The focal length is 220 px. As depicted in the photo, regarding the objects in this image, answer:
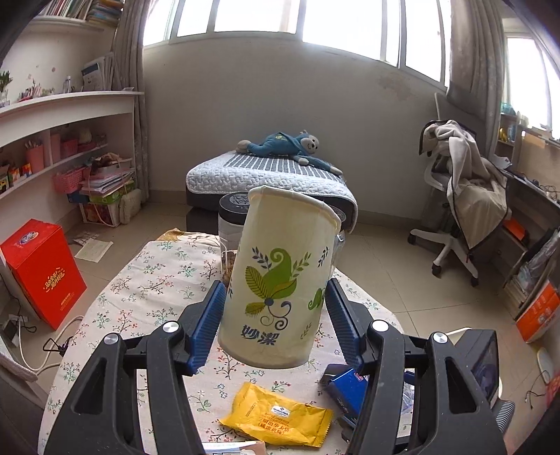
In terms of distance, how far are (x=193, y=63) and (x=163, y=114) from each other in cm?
35.9

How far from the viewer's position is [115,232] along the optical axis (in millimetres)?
952

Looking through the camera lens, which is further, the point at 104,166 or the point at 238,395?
the point at 104,166

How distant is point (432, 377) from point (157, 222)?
1266 mm

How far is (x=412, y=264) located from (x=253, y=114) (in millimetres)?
1198

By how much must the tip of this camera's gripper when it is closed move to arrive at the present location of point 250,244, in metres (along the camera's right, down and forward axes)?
(-0.010, -0.029, -0.039)

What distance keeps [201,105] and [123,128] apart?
0.508 meters

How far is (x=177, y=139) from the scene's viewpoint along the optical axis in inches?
44.09

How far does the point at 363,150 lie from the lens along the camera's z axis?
114.5cm

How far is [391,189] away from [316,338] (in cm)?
123.9

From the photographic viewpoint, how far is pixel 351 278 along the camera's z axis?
87.5cm

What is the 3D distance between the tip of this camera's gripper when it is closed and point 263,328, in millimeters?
46

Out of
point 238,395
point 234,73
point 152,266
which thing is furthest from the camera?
point 234,73

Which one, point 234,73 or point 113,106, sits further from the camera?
point 234,73

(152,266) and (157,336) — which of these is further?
(152,266)

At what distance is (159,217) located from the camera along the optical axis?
1138mm

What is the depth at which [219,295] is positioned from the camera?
101 millimetres

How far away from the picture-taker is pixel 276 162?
833mm

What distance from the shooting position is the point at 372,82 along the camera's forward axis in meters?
0.933

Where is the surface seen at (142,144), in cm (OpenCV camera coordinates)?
(-81.9, -53.8, 106.3)

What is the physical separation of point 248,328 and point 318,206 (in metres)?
0.060

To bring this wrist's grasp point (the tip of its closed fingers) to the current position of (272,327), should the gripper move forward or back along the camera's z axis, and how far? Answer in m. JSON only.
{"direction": "back", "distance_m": 0.046}

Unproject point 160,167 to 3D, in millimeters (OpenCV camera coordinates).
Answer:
(-737, -411, 1200)

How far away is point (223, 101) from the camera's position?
1.019m

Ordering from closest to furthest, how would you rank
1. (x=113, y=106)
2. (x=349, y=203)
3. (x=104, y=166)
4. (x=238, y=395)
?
(x=238, y=395), (x=349, y=203), (x=113, y=106), (x=104, y=166)

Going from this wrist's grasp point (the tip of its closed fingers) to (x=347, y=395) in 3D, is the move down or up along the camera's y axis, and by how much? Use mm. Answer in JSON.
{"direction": "down", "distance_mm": 162}

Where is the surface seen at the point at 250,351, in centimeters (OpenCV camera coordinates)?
(-1.1, 5.3, 8.4)
